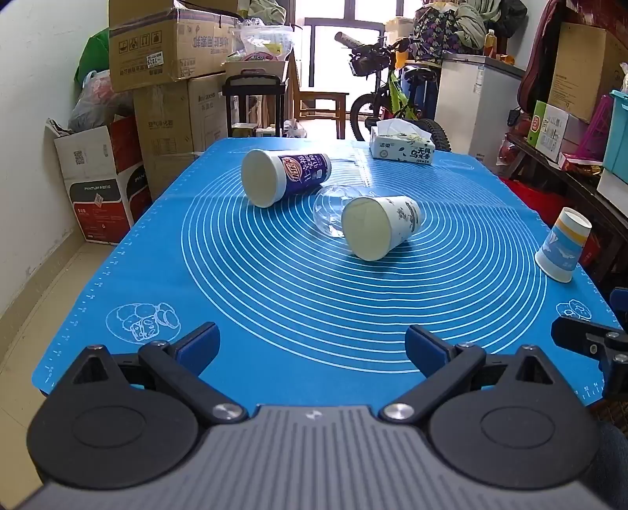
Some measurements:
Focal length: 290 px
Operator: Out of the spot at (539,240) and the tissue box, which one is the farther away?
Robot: The tissue box.
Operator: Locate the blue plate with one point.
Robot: No blue plate in this image.
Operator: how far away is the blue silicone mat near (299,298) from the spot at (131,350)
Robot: Approx. 16.3 cm.
